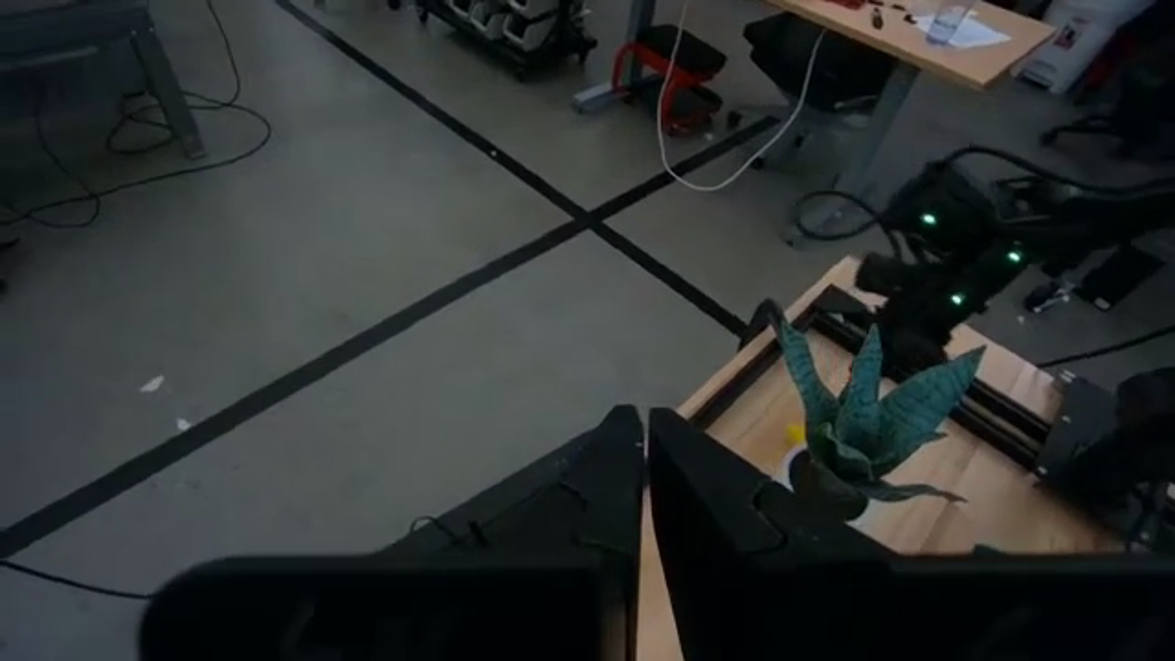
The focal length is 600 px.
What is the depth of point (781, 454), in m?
0.689
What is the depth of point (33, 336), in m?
1.646
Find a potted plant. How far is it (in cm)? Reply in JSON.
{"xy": [867, 432], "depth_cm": 52.4}
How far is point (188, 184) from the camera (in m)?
2.165
